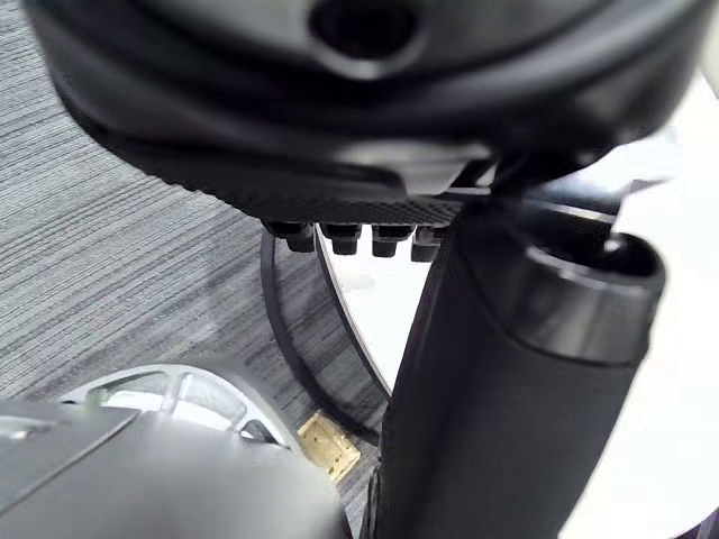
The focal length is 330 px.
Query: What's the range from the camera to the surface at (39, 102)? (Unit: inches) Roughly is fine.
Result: Roughly 22in
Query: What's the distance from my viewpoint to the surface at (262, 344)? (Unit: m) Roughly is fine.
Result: Roughly 0.63m
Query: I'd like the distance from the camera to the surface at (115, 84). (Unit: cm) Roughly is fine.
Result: Roughly 5cm
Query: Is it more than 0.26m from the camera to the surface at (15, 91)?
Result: Yep
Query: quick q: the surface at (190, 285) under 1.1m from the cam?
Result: Yep
